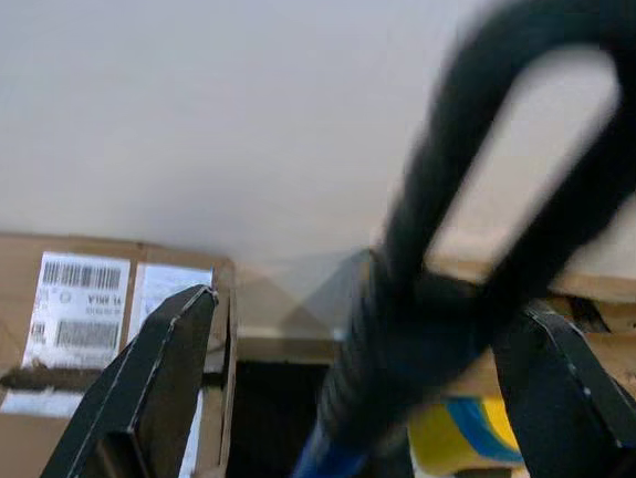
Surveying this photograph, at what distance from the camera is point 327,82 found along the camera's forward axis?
15.35 inches

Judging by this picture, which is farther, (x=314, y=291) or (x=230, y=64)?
(x=314, y=291)

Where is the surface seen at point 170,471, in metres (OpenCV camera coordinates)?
(-0.026, 0.042, 0.079)

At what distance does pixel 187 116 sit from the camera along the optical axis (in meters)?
0.410

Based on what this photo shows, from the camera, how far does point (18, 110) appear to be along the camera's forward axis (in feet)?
1.302

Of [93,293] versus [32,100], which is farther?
[93,293]

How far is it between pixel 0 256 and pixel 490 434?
62.3 cm

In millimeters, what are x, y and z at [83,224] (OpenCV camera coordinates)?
(-275, -17, 523)

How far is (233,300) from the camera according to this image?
0.562m

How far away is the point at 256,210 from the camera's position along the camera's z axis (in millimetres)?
514

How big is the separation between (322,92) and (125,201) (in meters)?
0.256

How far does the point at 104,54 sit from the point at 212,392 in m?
0.370

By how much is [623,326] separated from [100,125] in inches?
26.48

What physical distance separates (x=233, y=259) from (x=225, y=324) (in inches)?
3.41

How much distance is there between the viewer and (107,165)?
45.2cm

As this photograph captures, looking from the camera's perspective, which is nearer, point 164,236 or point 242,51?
point 242,51

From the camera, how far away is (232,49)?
1.191 ft

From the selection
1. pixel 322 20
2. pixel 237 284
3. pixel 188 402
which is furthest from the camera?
pixel 237 284

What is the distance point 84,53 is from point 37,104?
0.076 m

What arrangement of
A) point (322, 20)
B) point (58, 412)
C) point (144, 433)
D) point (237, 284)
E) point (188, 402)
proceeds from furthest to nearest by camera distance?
point (237, 284) > point (58, 412) > point (322, 20) > point (188, 402) > point (144, 433)

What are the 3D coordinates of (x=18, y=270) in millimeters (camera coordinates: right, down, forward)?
(-344, 36, 509)

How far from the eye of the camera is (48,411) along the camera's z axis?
0.455 m

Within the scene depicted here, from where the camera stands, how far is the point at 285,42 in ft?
1.182
